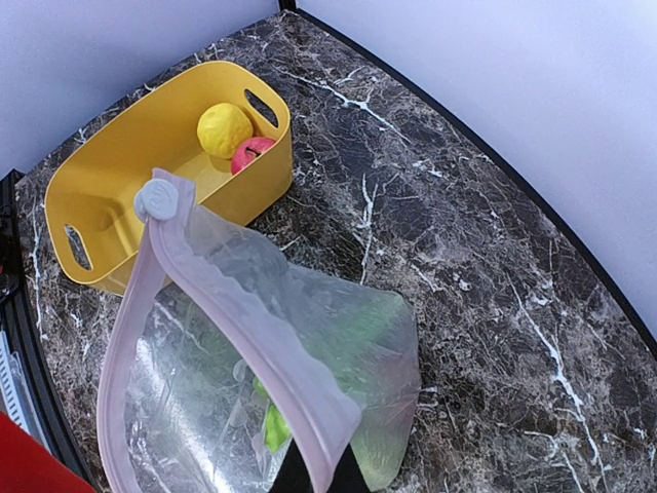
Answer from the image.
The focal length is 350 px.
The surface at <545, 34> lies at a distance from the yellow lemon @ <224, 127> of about 0.412 m.
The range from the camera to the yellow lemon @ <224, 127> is 0.428 m.
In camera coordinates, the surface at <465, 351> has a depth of 0.361 m.
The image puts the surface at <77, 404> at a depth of 0.363 m.
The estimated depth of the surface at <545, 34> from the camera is 0.289 m.
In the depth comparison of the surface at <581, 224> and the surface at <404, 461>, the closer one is the surface at <404, 461>.
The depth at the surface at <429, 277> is 0.398 m.
